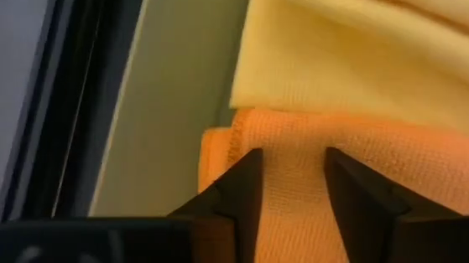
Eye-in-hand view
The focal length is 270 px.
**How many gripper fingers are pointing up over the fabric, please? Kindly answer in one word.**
Two

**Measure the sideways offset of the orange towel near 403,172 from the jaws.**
Right: 4.0 centimeters

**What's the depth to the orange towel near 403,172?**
10.1 centimeters

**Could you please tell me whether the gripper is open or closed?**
The gripper is open, with a gap between its two dark fingers.

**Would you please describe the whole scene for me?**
This is a slightly blurry close-up in which dark gripper fingers reach in from the bottom over orange fabric. Pale yellow fabric lies above it at the upper right. To the left there is a plain greenish-beige surface, with a dark band and a grey area beyond it.

